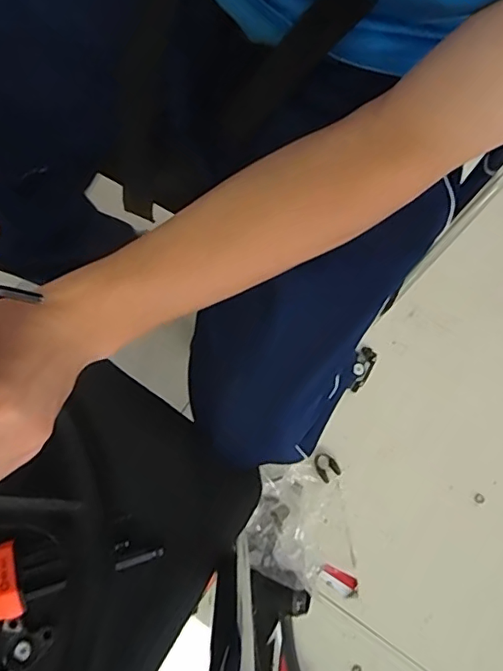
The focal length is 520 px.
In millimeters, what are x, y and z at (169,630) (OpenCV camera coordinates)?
(-68, 244, 436)

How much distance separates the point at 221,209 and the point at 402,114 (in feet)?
0.377

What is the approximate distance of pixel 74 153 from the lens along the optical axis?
0.445 metres

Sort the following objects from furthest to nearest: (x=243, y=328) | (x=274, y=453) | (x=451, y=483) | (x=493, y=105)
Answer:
1. (x=451, y=483)
2. (x=274, y=453)
3. (x=243, y=328)
4. (x=493, y=105)

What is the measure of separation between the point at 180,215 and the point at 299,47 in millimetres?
175

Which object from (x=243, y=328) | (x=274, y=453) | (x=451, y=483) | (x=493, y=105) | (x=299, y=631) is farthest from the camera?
(x=451, y=483)

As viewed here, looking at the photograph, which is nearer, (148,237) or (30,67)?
(148,237)

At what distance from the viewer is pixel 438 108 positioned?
0.918 ft

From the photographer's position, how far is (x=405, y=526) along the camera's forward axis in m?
0.910

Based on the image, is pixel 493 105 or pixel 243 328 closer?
pixel 493 105

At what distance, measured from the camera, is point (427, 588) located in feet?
2.939

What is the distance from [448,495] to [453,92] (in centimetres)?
80.5

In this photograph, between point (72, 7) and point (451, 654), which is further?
point (451, 654)

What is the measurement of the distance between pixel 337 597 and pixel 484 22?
32.70 inches

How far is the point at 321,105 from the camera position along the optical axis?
385 mm

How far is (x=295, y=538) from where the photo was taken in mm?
853

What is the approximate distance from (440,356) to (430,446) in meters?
0.162

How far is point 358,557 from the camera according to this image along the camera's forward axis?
2.862 feet

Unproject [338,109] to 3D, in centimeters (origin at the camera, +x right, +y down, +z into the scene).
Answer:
(6.4, -16.8, 38.2)

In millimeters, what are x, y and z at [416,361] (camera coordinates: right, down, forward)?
(296, 45, 944)

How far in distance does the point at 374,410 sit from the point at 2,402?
0.782 m

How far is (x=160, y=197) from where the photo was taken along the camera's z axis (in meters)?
0.478

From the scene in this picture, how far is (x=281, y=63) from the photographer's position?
1.265ft
